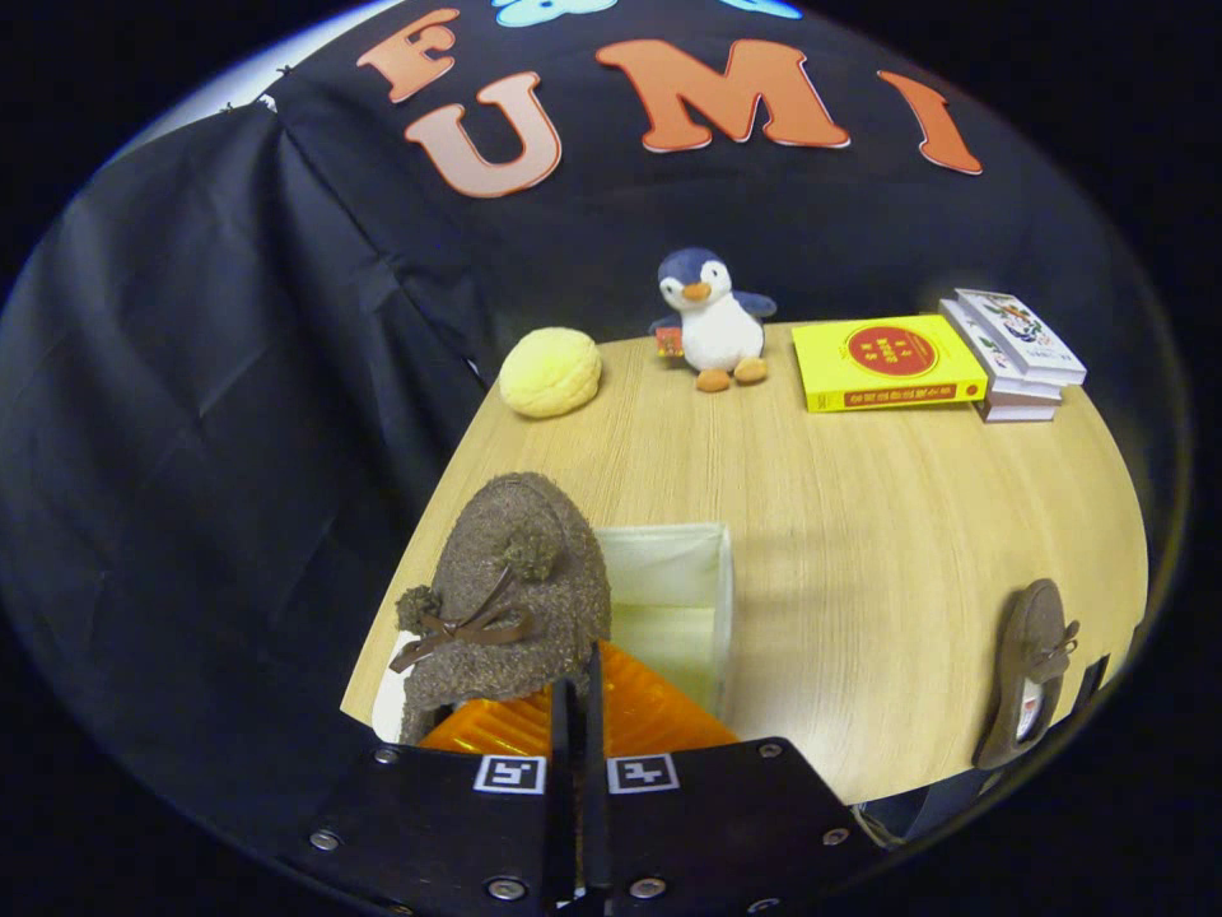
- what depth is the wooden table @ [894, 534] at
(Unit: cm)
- The depth is 33.3cm.
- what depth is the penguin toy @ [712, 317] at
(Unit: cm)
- The depth is 51.6cm.
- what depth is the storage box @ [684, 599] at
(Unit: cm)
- The depth is 34.2cm.
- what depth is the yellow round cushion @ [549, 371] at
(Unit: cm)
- The depth is 58.1cm.
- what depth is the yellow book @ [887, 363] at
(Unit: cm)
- The depth is 41.6cm.
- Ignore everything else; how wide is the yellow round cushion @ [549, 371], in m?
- Approximately 0.152m.
